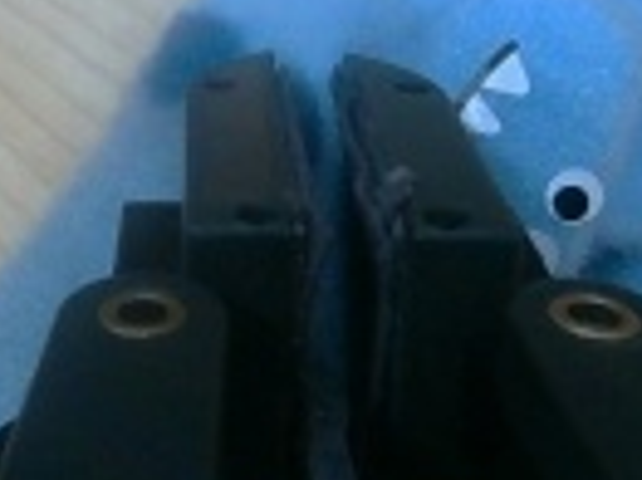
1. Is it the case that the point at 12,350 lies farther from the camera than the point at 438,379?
Yes
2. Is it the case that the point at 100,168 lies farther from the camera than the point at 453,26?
Yes
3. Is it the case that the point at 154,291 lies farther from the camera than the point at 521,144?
No
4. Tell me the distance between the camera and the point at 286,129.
~8.7 centimeters
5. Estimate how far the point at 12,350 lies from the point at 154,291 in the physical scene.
~6.1 centimeters
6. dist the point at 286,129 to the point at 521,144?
~2.6 centimeters
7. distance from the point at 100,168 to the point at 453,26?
~6.1 centimeters
